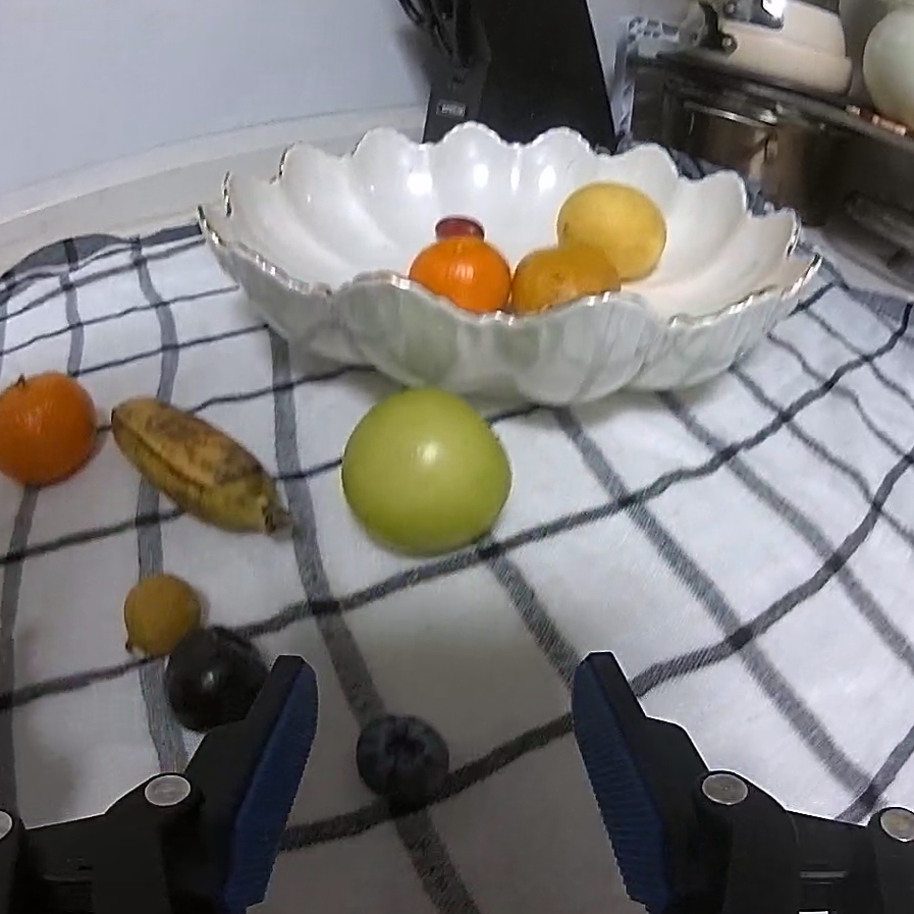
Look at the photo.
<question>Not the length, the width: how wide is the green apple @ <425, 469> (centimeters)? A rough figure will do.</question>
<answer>5</answer>
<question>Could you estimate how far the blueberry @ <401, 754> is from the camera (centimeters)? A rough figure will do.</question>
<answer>13</answer>
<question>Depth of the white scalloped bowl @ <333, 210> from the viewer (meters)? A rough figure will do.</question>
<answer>0.34</answer>
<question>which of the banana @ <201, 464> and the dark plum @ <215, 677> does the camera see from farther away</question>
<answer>banana</answer>
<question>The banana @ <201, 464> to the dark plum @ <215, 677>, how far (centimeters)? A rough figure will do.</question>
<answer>8</answer>
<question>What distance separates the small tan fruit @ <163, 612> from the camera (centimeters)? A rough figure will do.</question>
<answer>16</answer>
